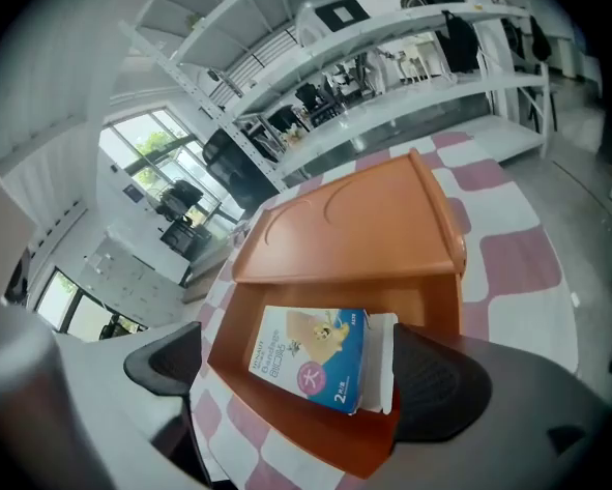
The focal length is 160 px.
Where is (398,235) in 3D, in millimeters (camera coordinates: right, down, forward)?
(69, -7, 109)

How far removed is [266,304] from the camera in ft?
0.760

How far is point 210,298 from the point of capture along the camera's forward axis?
36.7 centimetres

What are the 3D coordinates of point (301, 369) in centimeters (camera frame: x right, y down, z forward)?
(-0.3, 11.9, 12.7)

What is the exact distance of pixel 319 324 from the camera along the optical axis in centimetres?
14.5

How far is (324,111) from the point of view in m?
1.698

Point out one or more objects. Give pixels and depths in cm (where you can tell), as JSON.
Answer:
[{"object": "small package", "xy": [310, 356], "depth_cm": 13.1}, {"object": "orange container", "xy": [310, 438]}]

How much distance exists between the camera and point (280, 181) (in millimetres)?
780

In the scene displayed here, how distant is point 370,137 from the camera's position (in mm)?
1185

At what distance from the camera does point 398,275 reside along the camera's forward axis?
0.093 meters

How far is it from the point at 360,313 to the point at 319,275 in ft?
0.171

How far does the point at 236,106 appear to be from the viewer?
506 mm

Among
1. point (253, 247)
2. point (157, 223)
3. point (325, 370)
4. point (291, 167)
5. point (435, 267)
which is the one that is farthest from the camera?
point (157, 223)

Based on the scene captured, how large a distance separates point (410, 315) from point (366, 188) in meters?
0.135

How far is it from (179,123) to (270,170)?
598.0cm

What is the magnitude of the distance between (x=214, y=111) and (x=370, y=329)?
895 millimetres

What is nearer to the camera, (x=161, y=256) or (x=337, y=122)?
(x=337, y=122)

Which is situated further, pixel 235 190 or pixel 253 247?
pixel 235 190
